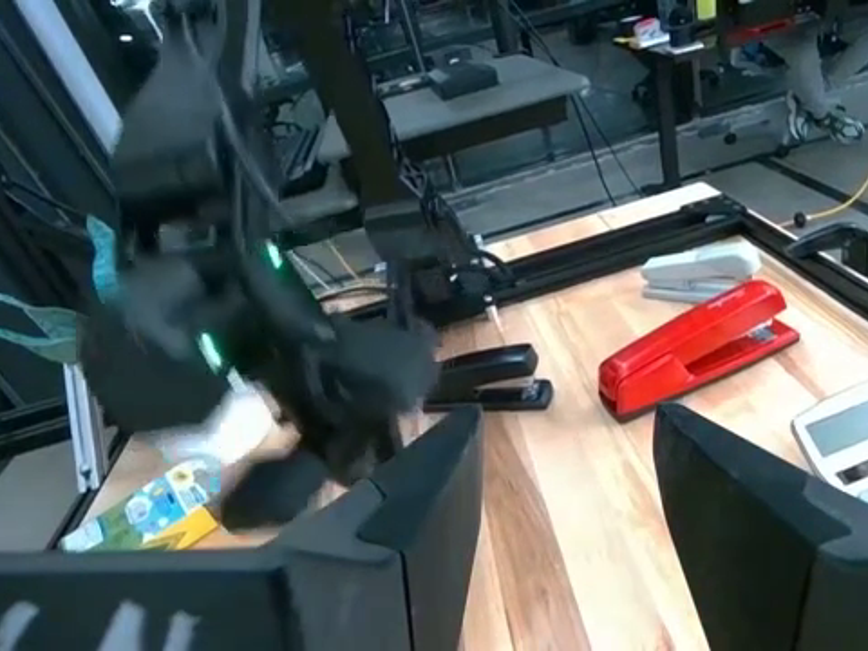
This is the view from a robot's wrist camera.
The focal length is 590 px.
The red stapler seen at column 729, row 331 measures 5.9 cm across.
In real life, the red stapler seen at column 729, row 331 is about 17.1 cm long.
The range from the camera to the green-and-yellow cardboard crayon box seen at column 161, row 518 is 45.3 cm.
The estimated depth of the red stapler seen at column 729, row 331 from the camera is 47.4 cm.
